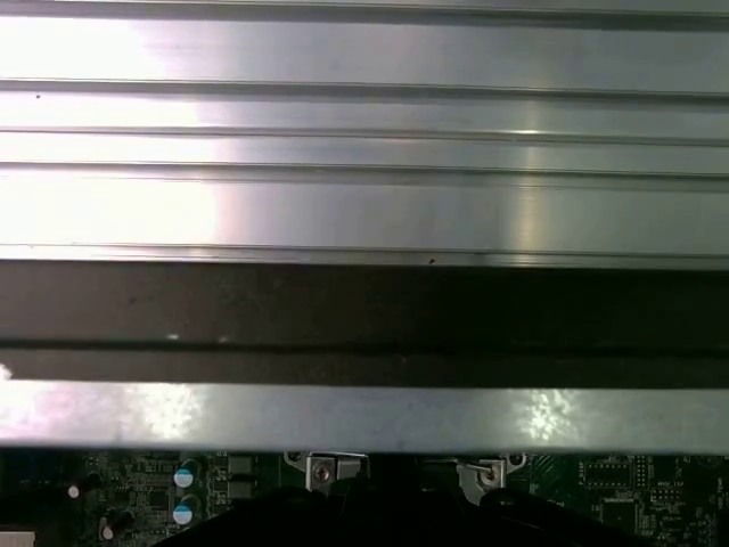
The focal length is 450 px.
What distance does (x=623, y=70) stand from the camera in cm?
21.7

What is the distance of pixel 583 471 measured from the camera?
0.194 m

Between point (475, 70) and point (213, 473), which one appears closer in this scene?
point (213, 473)

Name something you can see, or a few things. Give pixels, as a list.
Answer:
- case wall [365, 320]

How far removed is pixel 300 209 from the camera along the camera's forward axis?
0.711ft

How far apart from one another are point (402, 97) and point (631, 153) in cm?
11.4

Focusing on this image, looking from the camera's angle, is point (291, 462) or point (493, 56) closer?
point (291, 462)

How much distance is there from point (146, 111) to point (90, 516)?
18.4 centimetres

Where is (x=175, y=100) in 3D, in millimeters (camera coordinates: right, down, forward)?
(-90, -86, 215)

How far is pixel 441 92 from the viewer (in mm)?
217

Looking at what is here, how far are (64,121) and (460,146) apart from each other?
189 millimetres

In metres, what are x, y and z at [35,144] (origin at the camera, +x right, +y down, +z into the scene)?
(-0.154, -0.064, 0.210)

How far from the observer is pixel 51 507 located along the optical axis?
7.04 inches

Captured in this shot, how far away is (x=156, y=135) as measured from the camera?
0.704ft

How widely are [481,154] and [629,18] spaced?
0.325ft

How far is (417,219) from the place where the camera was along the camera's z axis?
216 mm

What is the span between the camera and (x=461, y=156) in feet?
0.714
